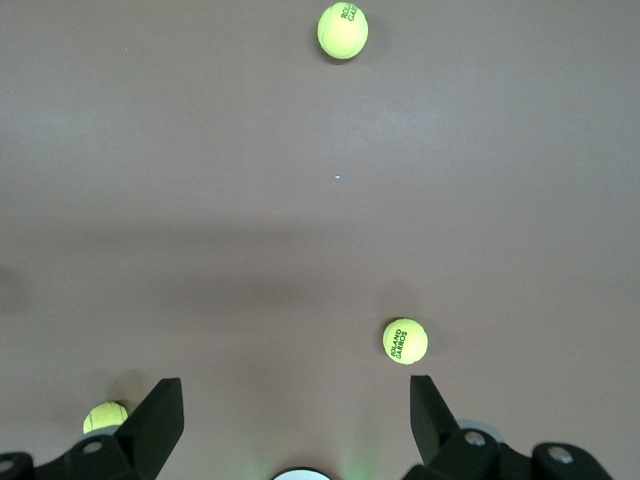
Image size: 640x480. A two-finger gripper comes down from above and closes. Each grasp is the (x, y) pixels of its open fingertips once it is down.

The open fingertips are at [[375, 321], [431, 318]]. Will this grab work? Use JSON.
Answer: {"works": false, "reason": "slips"}

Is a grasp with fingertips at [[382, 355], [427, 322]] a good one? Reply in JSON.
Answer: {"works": true}

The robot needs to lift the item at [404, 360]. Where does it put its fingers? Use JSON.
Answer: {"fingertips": [[378, 347], [430, 328]]}

